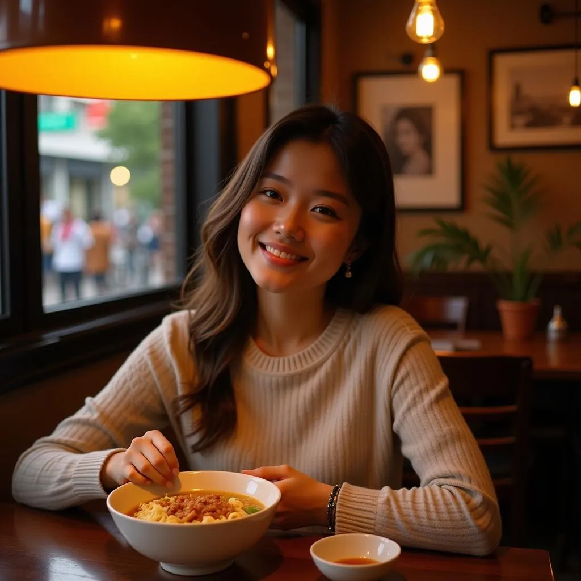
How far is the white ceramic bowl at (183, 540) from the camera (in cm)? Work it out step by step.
Edges: (106, 501), (279, 501)
True span ≈ 23.0 cm
Span in pixels = 279 − 106 = 173 px
Focal length ≈ 760 px
Distance = focal length × true span / span in pixels = 760 × 23.0 / 173 = 101.0 cm
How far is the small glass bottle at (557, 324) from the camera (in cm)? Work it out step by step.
Edges: (559, 305), (553, 342)
True span ≈ 17.8 cm
Span in pixels = √((559 − 553)² + (342 − 305)²) = 37 px
Distance = focal length × true span / span in pixels = 760 × 17.8 / 37 = 365.6 cm
